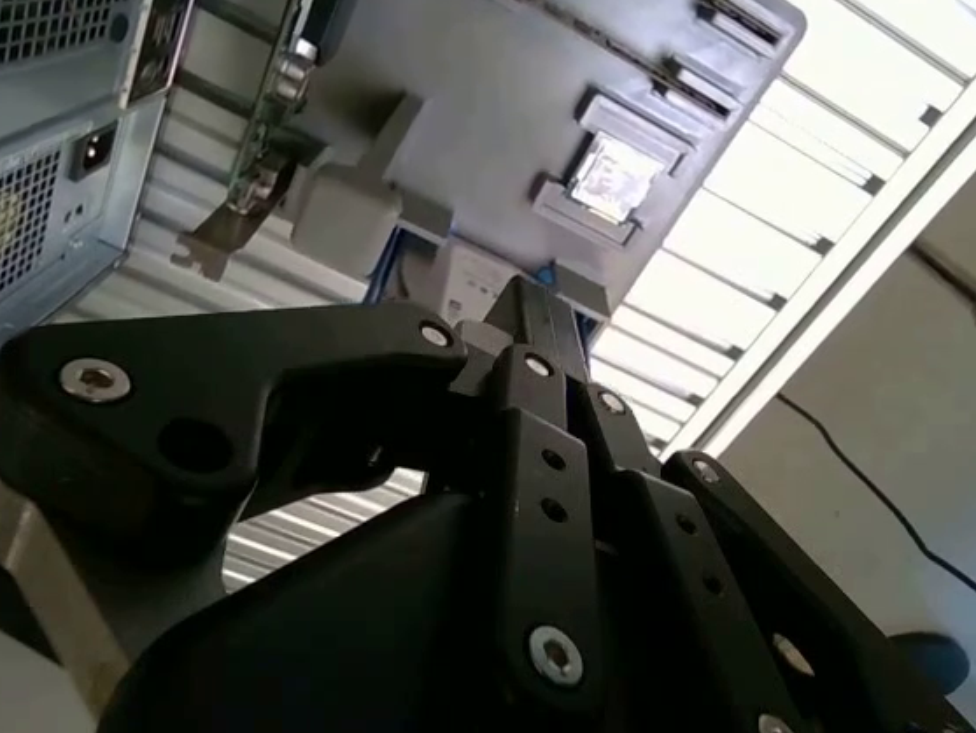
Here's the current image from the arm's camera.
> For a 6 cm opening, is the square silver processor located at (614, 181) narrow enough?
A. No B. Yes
B
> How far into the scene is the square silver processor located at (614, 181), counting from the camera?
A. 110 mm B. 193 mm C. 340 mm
C
